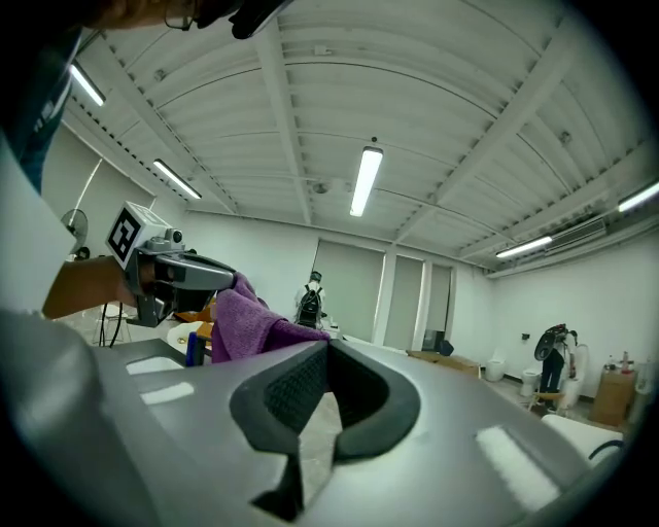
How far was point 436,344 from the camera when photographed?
3196 mm

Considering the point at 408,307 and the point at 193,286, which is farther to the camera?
the point at 408,307

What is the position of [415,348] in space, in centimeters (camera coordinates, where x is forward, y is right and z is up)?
(302.0, 199.2, -196.1)

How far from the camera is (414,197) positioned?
208.4 cm

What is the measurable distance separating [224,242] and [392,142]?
3.92 meters

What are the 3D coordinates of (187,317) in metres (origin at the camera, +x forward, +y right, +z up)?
(2.451, -2.880, -1.127)

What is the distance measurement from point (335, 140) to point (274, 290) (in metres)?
2.94

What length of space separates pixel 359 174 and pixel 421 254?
114.25 inches

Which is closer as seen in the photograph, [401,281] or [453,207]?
[453,207]

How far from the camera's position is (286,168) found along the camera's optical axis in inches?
80.10

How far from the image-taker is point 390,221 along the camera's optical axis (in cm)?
293.2

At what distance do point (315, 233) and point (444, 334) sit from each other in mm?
4122

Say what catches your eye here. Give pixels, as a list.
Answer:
- towel (245, 321)

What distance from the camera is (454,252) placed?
322.3 cm

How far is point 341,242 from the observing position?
141.00 inches

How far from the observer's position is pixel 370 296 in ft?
11.19

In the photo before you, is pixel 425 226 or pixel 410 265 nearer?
pixel 425 226

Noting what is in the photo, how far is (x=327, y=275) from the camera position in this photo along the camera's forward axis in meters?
3.48
